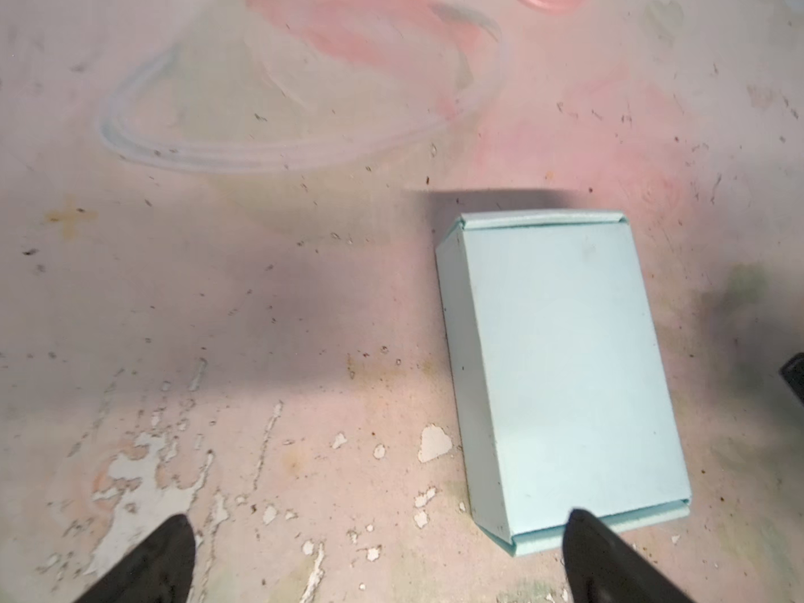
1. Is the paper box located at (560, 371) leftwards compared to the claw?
No
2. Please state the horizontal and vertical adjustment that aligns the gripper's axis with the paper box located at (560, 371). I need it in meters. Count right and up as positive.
0.097, -0.029
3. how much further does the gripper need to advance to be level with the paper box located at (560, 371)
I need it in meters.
0.100
